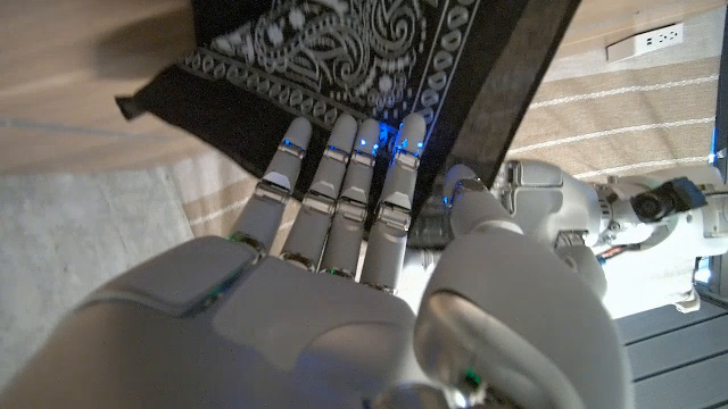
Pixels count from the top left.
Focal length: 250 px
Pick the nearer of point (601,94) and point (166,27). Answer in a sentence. For point (601,94) versus point (166,27), closer to the camera is point (166,27).
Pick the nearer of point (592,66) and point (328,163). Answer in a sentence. For point (592,66) versus point (328,163), closer to the camera is point (328,163).
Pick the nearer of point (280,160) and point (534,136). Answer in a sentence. For point (280,160) versus point (534,136), closer to the camera is point (280,160).
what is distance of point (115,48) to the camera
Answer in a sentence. The depth of point (115,48) is 16.2 cm.
